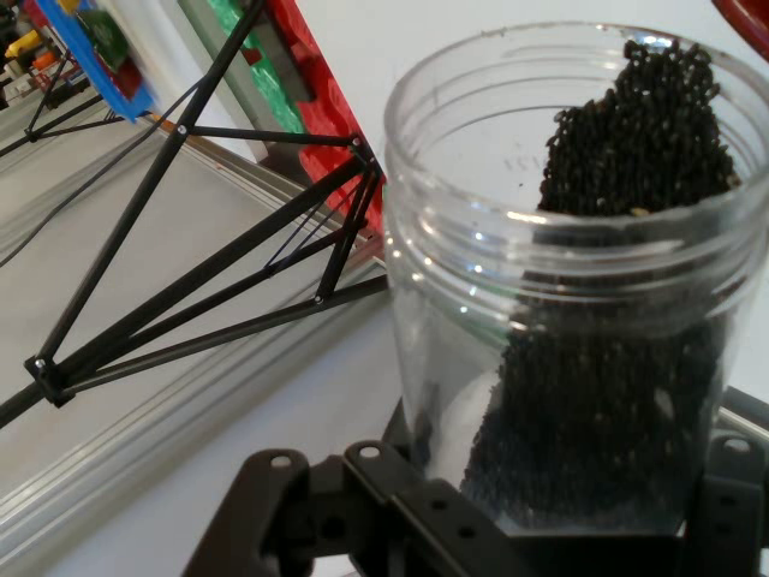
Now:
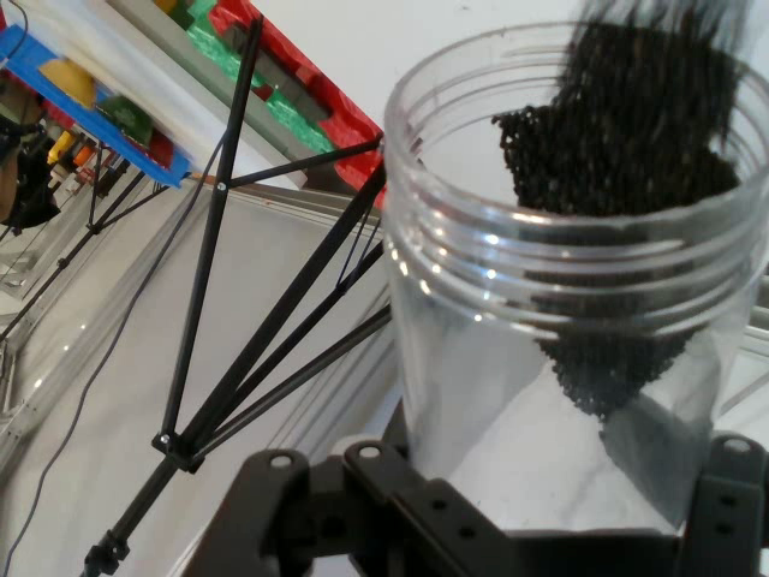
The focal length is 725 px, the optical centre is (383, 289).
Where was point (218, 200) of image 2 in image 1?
[174, 143]
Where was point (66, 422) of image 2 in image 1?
out of view
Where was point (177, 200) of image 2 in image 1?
[125, 136]
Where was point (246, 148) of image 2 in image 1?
[217, 103]
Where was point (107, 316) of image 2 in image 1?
[15, 227]
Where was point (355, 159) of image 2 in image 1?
[321, 150]
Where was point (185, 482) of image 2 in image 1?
[47, 413]
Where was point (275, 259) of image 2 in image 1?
[209, 224]
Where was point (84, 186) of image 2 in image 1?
[35, 91]
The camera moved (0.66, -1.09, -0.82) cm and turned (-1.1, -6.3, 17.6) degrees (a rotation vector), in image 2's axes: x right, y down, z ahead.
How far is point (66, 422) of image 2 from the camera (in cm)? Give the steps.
Match in image 1: out of view, so can't triangulate
Depth by eye ≈ 242.7 cm
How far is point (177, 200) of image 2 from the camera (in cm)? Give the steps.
Match in image 1: (125, 136)
Lens distortion: small
Corrected for the turn = (125, 136) rotated by (1.1, 6.3, -17.6) degrees = (175, 198)
Disparity in x = 175 - 177 = -2 px, too small to triangulate
Depth by eye ≈ 288.1 cm
